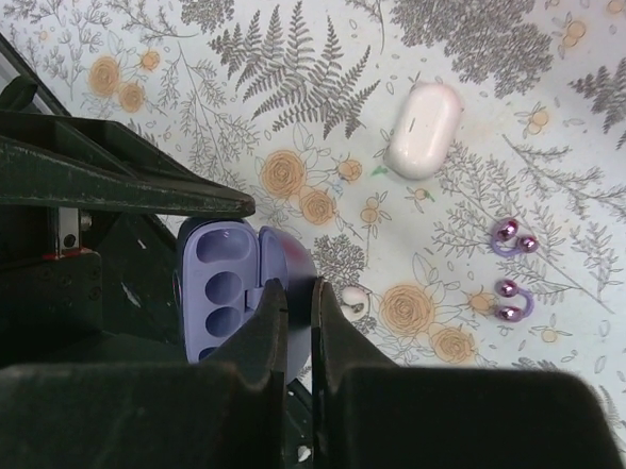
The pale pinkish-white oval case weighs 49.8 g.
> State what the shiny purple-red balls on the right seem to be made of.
Shiny metal or metallic-coated plastic
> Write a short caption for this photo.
Gripper holding a lavender case over a botanical-print surface
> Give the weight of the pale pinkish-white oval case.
49.8 g
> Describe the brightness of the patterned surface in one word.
Bright
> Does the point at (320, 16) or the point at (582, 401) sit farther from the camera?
The point at (320, 16).
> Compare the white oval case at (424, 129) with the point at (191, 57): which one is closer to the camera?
The white oval case at (424, 129).
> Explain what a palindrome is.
A palindrome is a word or phrase that reads the same forwards and backwards.
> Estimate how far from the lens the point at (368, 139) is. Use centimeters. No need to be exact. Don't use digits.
Thirty-two centimetres.
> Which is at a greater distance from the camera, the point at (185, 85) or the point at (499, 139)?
The point at (185, 85).
